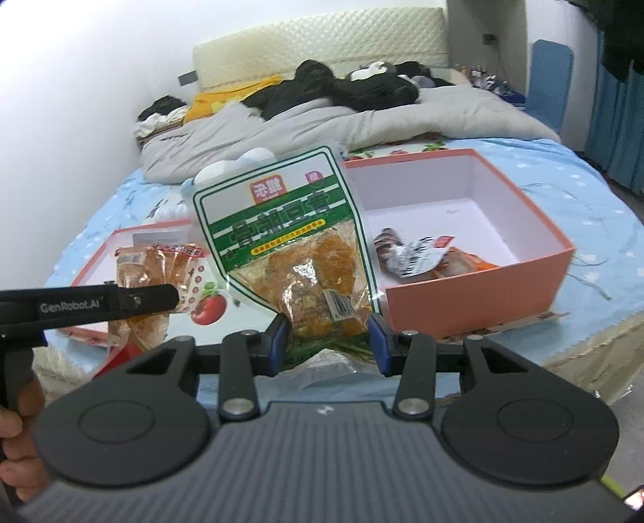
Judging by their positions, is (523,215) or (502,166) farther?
(502,166)

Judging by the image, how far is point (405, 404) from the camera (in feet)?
0.187

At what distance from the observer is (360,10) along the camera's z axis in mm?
1564

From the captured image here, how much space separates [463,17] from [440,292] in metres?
2.286

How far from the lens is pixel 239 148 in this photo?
2.811ft

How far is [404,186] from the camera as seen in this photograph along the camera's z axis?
1.958ft

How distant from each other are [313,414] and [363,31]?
2.237 metres

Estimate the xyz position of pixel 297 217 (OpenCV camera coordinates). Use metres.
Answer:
(-0.017, -0.018, 0.171)

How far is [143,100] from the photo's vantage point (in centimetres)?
182.2

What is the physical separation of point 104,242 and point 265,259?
790mm

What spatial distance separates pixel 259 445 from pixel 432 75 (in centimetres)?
190.5

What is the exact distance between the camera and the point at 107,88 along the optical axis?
1.398 meters

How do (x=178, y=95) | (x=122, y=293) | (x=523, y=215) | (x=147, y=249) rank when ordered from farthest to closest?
(x=178, y=95), (x=523, y=215), (x=147, y=249), (x=122, y=293)

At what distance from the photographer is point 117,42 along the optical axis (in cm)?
137.4

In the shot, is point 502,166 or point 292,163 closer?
point 292,163

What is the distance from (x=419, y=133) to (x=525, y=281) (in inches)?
26.87

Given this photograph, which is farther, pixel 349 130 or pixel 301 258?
pixel 349 130

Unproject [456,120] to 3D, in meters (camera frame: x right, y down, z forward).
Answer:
(0.414, -0.410, 0.826)

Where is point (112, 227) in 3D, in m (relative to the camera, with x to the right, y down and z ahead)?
(-0.707, -0.069, 0.802)

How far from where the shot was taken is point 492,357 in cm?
7.6

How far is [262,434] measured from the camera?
4.7 centimetres

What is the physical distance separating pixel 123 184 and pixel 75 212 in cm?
49.8

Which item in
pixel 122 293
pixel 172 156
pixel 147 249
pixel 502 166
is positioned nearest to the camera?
pixel 122 293
